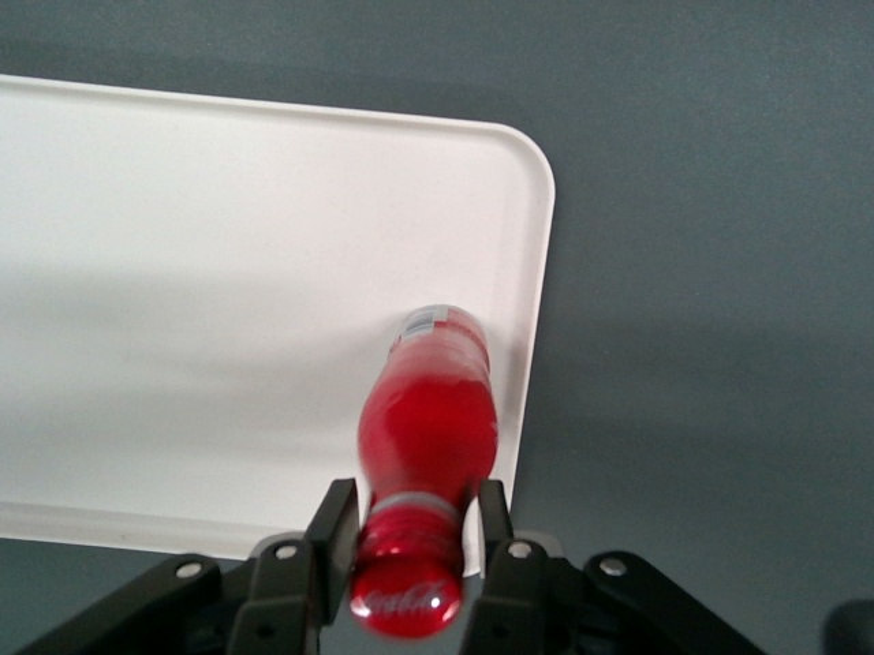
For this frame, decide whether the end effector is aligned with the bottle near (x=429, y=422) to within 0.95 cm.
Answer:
No.
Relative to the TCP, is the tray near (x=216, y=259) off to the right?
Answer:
No.
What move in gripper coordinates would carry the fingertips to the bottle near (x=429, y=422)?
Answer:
Right: 5 mm, then up: 23 mm, then forward: 12 mm.
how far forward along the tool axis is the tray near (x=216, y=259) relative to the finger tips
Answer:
~144 mm.
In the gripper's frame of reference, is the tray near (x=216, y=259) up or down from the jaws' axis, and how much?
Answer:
Up: 73 mm.
